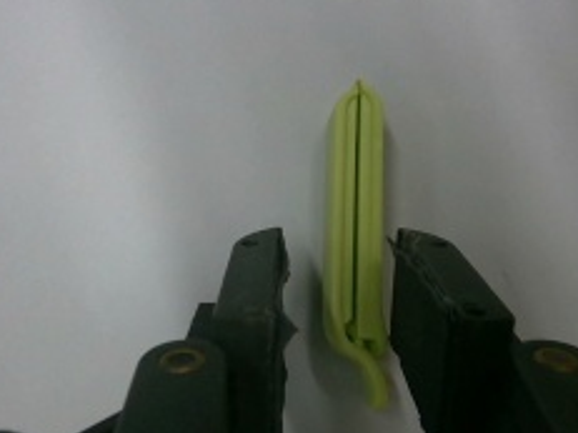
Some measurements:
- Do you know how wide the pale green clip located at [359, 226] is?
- 1.2 cm
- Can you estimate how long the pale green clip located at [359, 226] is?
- 5.6 cm
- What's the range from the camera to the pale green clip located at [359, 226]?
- 11.0 cm
